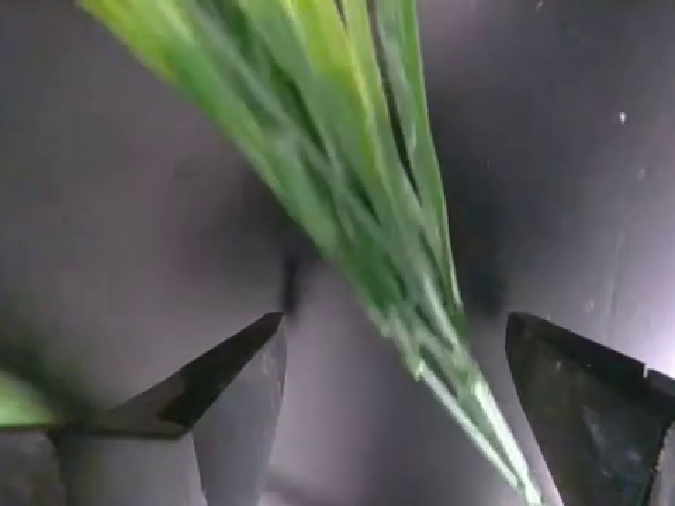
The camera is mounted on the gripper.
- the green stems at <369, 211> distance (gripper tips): 3.2 centimeters
